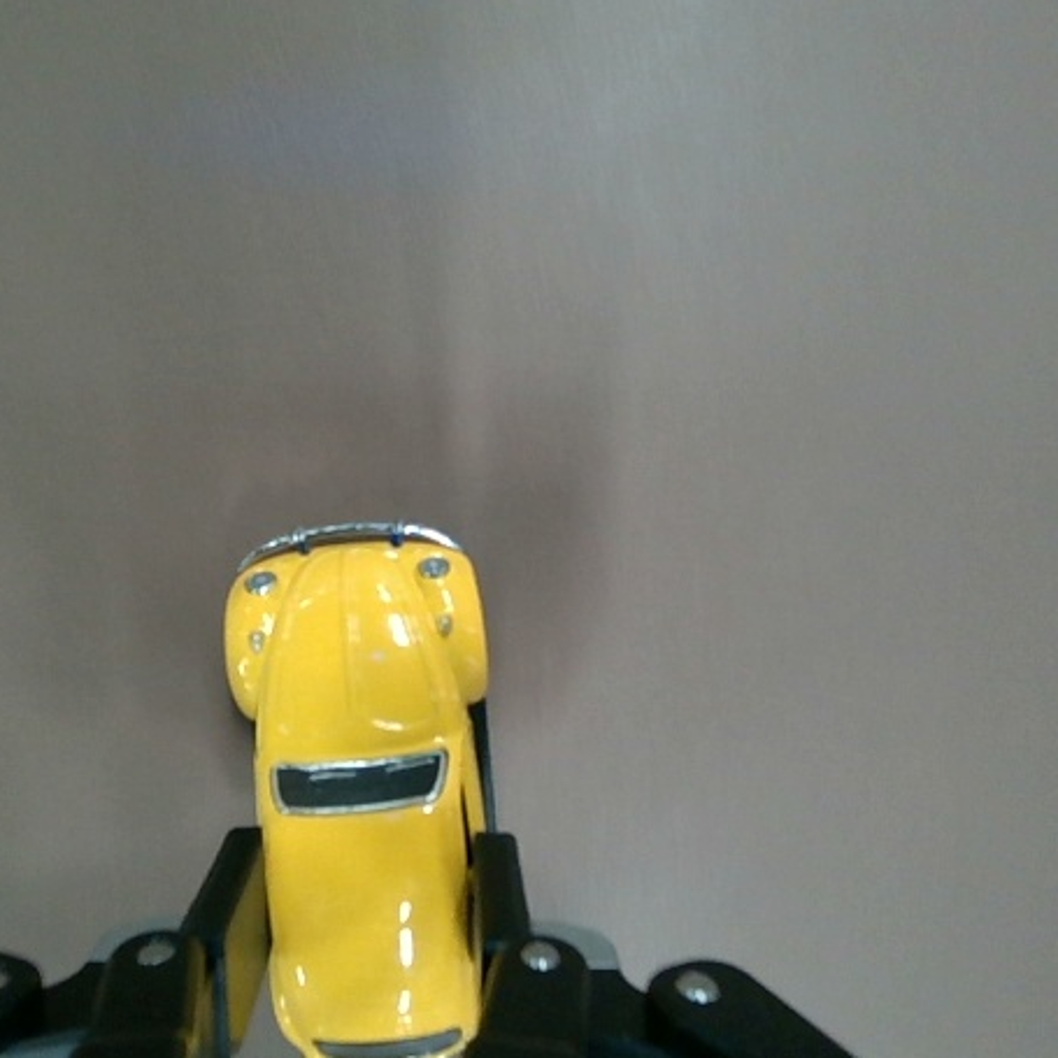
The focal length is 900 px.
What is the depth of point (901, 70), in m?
0.158
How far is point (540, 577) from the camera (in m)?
0.170
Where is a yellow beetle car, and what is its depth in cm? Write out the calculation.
Position in the image: (354, 645)
Opposite edges: (261, 821), (488, 795)
Size in the image = sqrt((488 - 261)**2 + (821 - 795)**2) = 228 px
Real size ~ 3.8 cm
Depth = focal length * real size / size in the image = 900 * 3.8 / 228 = 15.0 cm
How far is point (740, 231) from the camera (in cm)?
16.2
